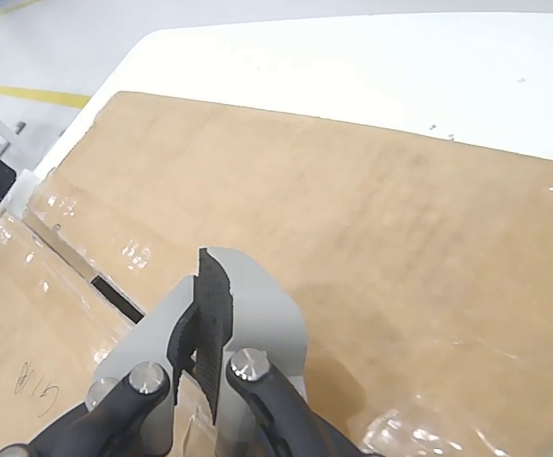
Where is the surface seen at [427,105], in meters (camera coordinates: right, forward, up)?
(0.134, 0.383, 0.110)

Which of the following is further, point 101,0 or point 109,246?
point 101,0

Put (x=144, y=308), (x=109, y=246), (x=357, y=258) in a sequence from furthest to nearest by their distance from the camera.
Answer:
(x=109, y=246) → (x=144, y=308) → (x=357, y=258)

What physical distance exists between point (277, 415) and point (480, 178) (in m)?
0.105

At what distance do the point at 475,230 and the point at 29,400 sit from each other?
0.198 metres

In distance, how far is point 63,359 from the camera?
0.522 ft

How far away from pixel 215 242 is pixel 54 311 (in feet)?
0.323

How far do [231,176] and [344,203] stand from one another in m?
0.059

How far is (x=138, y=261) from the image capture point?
6.98 inches

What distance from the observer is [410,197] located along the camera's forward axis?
141 mm

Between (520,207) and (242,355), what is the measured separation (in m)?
0.097

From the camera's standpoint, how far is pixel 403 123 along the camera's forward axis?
15.02 inches

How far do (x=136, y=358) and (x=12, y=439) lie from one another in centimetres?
12.7

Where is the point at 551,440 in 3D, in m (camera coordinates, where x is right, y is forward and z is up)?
(0.065, 0.091, -0.050)

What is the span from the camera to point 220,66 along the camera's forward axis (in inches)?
22.22

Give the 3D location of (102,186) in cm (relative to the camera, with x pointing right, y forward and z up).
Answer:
(-11.0, 22.4, 2.7)

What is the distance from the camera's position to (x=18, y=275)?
0.671ft

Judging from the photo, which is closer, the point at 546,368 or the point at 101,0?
the point at 546,368

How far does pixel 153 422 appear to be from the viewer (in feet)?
0.249

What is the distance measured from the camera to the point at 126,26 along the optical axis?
2470 mm

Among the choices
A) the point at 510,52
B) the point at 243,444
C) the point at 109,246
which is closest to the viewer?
the point at 243,444

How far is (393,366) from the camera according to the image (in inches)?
4.40

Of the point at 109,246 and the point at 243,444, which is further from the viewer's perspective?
the point at 109,246
